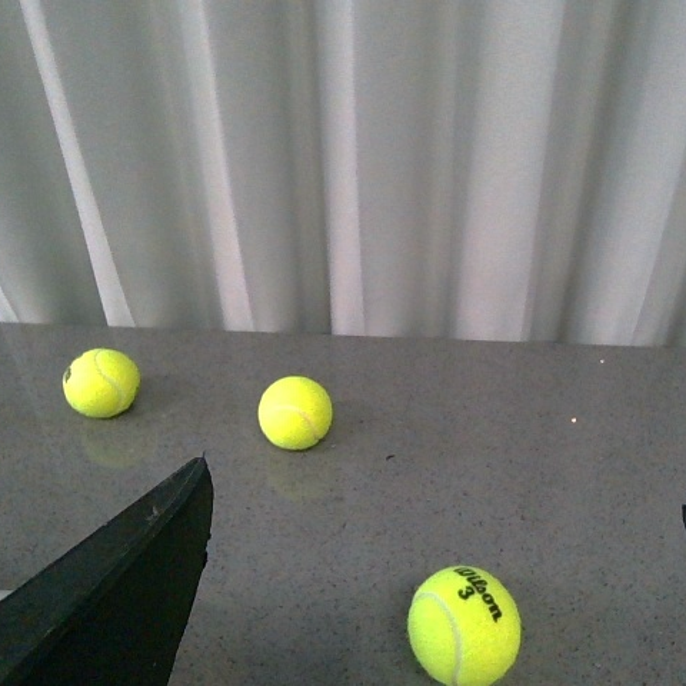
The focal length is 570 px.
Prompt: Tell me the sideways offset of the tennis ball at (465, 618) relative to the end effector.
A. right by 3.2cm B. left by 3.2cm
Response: A. right by 3.2cm

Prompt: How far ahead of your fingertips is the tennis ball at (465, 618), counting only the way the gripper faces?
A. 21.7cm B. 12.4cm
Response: B. 12.4cm

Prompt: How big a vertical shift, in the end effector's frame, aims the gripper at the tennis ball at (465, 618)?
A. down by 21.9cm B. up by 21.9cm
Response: A. down by 21.9cm

